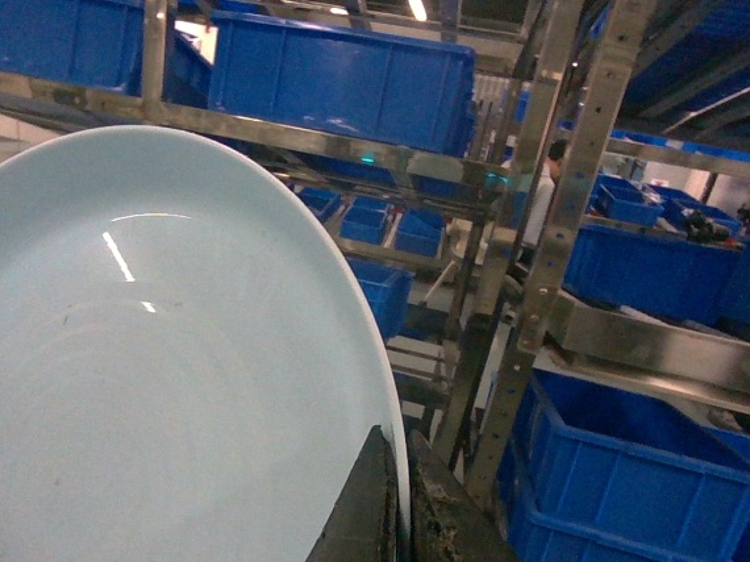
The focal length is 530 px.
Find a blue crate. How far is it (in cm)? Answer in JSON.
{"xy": [358, 83], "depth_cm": 94.1}
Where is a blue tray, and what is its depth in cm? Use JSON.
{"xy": [621, 465], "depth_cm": 90.7}
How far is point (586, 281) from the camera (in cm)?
126.9
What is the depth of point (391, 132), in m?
0.947
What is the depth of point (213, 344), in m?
0.126
